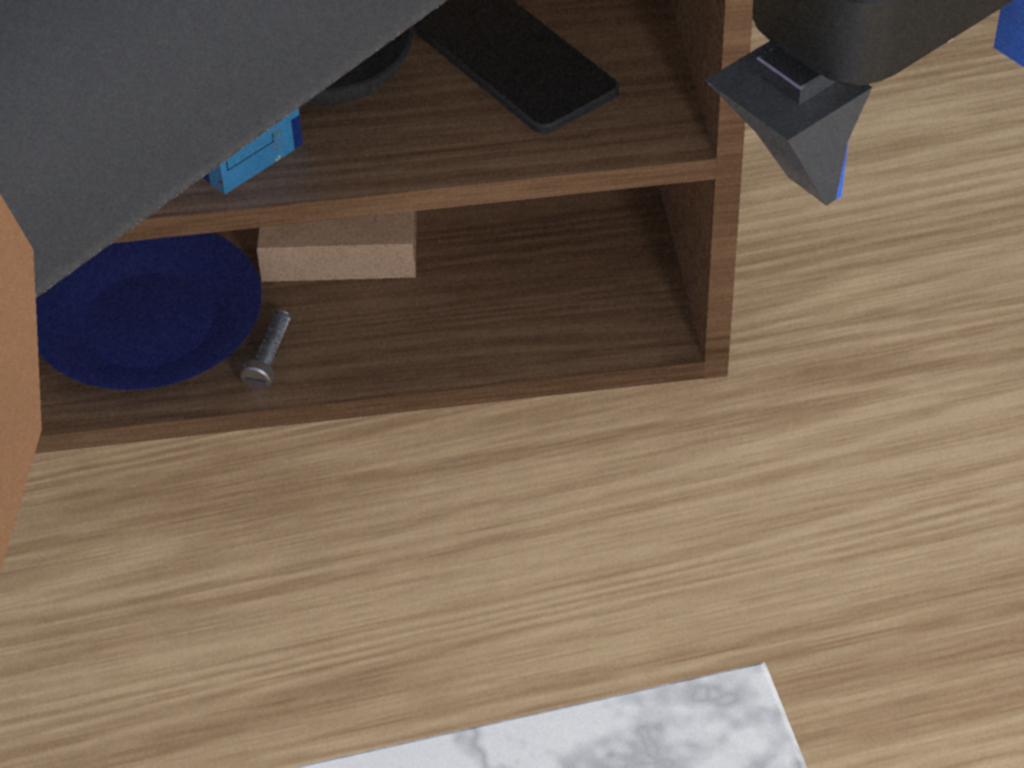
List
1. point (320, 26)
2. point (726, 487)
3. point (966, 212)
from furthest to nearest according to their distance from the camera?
point (966, 212), point (726, 487), point (320, 26)

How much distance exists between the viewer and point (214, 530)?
4.947ft

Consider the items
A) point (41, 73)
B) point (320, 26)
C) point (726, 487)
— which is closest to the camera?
point (41, 73)

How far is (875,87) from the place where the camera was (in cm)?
180.4

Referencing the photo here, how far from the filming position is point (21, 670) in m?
1.433

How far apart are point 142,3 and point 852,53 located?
339 millimetres

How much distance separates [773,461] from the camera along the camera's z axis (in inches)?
60.51

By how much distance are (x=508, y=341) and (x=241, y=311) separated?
0.195m

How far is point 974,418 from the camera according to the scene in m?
1.559

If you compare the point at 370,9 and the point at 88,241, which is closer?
the point at 88,241

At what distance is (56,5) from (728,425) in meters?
1.356

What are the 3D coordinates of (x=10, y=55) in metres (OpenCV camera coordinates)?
(-0.049, -0.032, 0.217)

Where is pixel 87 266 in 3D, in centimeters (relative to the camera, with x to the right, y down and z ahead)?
(-31.5, -8.7, 164.1)

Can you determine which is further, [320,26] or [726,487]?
[726,487]

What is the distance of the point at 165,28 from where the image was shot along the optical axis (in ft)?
0.767

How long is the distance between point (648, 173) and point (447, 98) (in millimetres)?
150

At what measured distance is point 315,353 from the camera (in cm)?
159.4

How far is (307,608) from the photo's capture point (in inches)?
57.53

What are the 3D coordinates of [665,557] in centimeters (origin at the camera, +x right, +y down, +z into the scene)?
(10.3, 11.6, 148.3)

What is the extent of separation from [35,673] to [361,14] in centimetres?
122.1

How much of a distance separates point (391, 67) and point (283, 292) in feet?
0.813

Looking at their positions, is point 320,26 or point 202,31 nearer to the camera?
point 202,31

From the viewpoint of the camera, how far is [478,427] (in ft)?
5.135
